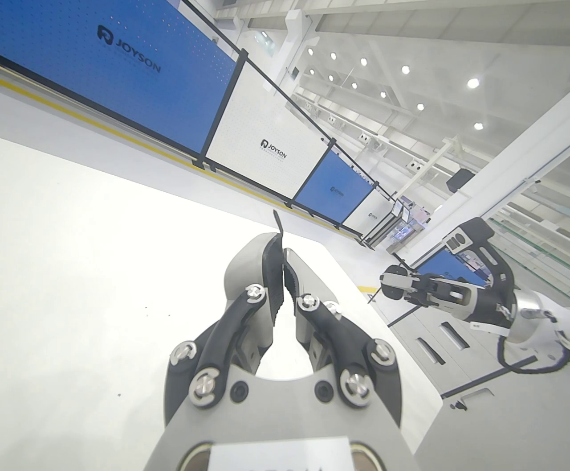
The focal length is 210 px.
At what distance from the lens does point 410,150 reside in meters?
4.528

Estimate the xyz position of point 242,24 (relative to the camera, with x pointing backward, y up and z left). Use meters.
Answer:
(-4.922, 5.587, 1.004)

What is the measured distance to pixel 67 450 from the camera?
5.39 inches

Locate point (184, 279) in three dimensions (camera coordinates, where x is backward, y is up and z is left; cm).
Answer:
(-30.9, -4.8, 15.1)

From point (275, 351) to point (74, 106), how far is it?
2.324 meters

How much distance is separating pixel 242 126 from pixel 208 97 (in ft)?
1.118

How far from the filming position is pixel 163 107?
1661mm

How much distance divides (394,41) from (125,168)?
5060mm

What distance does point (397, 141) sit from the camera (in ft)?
15.645

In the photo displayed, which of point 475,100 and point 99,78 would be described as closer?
point 99,78

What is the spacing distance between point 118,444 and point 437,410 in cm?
57.9

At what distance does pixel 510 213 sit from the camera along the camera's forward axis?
341.0 centimetres

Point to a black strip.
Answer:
[276,223]

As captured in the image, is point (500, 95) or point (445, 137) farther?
point (445, 137)

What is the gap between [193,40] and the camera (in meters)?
1.452

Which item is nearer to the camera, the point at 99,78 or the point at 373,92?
the point at 99,78

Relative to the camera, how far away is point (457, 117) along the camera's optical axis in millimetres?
3804

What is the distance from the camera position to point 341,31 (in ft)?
13.778
